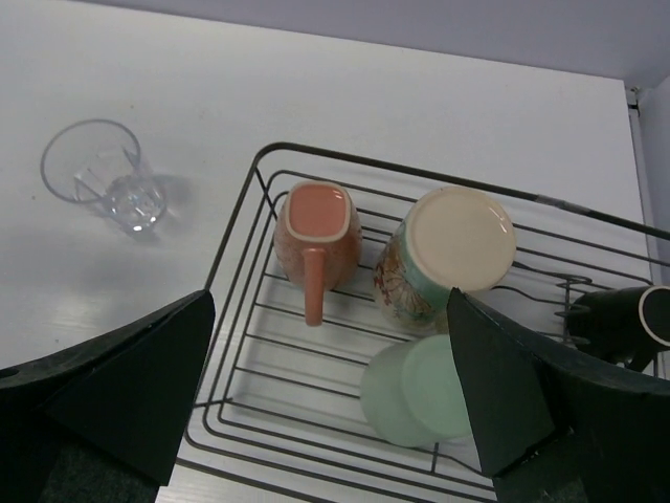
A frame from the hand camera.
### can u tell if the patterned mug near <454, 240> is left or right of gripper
right

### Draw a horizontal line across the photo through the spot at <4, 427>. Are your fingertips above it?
yes

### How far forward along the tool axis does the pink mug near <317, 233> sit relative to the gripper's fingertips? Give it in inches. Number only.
4.8

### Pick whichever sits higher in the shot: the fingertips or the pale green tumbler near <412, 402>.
the fingertips

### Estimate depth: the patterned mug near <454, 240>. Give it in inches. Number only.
10.6

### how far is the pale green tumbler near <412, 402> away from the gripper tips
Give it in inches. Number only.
5.0

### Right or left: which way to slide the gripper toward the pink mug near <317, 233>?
left

